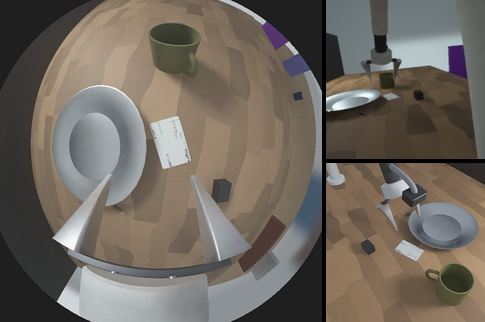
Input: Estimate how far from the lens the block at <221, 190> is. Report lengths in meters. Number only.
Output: 0.175
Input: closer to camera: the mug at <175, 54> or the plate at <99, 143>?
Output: mug
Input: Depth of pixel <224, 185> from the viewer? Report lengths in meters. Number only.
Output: 0.173
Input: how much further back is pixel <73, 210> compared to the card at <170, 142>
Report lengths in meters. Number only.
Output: 0.046
